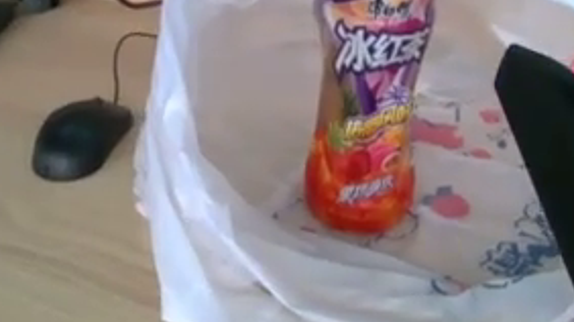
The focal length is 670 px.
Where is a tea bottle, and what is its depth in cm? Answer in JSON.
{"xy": [375, 33], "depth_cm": 33.6}
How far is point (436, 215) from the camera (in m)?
0.41
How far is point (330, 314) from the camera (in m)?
0.31
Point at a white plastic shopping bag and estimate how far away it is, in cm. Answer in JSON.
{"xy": [218, 200], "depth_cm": 32.4}
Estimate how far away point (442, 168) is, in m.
0.45
